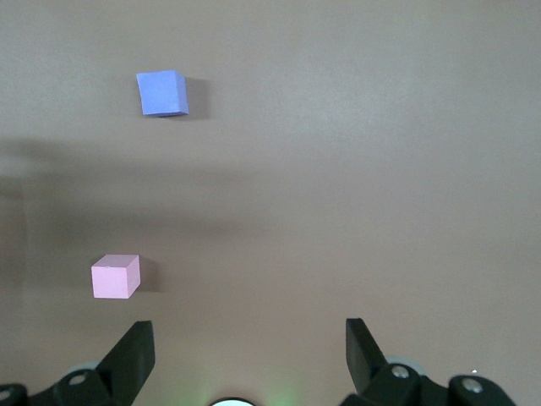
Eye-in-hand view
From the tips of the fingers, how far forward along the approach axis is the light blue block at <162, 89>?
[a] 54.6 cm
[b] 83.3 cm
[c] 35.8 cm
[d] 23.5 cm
[c] 35.8 cm
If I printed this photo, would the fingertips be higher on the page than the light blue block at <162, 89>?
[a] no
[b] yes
[a] no
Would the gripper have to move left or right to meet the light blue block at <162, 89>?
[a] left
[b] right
[a] left
